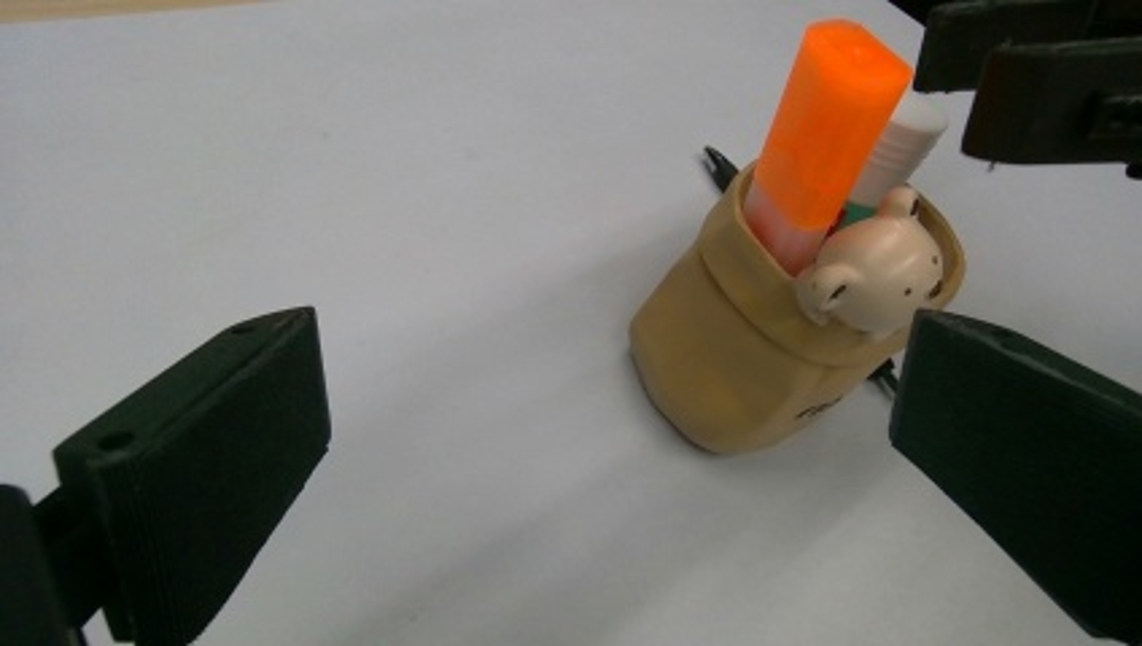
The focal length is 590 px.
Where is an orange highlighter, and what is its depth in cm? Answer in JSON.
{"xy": [847, 84], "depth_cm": 11.4}
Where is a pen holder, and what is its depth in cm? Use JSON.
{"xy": [747, 370], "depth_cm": 16.8}
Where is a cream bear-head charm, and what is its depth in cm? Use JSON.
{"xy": [871, 281], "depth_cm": 12.7}
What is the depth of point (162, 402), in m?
0.063
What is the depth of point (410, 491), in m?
0.175
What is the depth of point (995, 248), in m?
0.312
